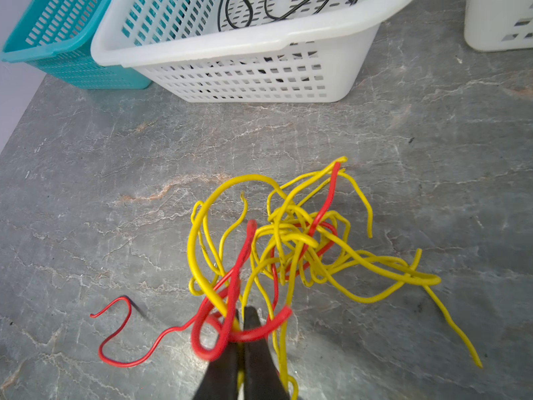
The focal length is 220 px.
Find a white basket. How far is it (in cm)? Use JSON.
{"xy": [294, 60], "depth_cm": 15.3}
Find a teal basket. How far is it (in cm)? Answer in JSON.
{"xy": [66, 15], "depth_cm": 40.1}
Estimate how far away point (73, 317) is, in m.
0.26
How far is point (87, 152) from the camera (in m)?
0.35
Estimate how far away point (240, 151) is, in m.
0.24
